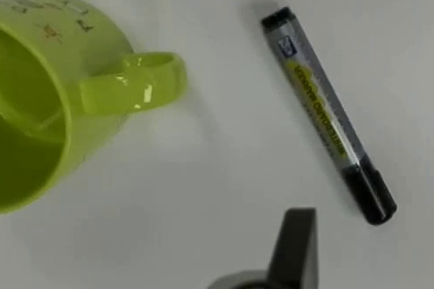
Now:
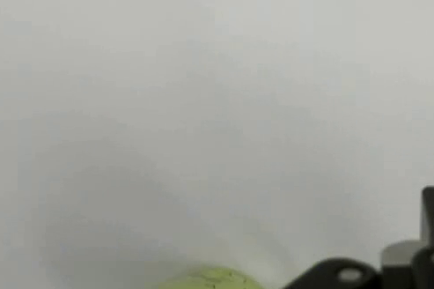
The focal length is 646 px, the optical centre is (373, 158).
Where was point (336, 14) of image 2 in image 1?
out of view
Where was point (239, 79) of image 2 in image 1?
out of view
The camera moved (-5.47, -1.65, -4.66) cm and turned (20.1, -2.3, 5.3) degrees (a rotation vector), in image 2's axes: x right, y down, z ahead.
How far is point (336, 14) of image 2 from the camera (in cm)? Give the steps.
Match in image 1: out of view, so can't triangulate
Depth ~ 39.7 cm
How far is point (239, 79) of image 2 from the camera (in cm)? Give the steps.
Match in image 1: out of view, so can't triangulate
Depth ~ 39.6 cm
